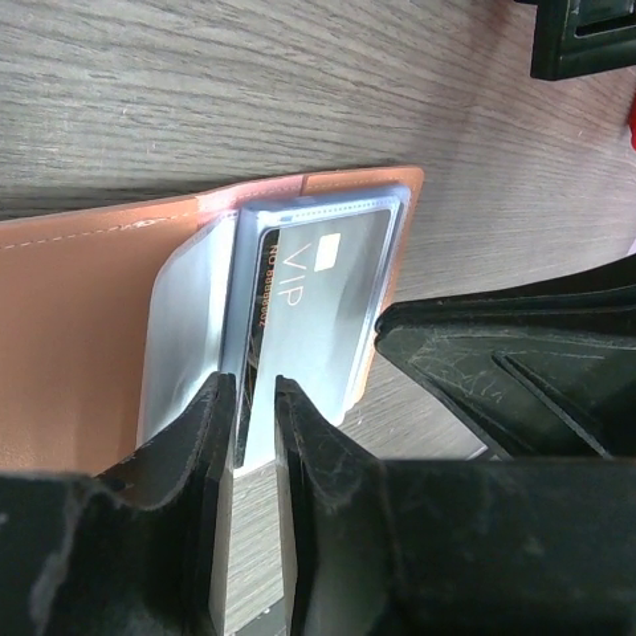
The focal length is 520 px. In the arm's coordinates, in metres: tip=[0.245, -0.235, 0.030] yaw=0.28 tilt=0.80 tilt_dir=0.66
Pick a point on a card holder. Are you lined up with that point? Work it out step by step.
Card holder: at (32, 305)
Where the gripper would land, going straight down: (242, 377)
Gap right in the image ≈ -0.048 m
Gap up in the image ≈ 0.042 m
Image right, in the arm's axes = (cos(yaw), sin(yaw)) = (cos(0.28), sin(0.28)) = (0.961, 0.276)
Image up, in the arm's axes = (-sin(yaw), cos(yaw)) = (-0.276, 0.961)
Move = gap right * image right + gap up * image up = -0.048 * (0.961, 0.276) + 0.042 * (-0.276, 0.961) = (-0.058, 0.027) m
Goal = tip + move = (0.245, -0.235) + (-0.058, 0.027) = (0.187, -0.208) m
Length of the move = sqrt((-0.058)^2 + 0.027^2) = 0.064 m
Lined up (within 0.02 m)? 0.064 >= 0.02, so no
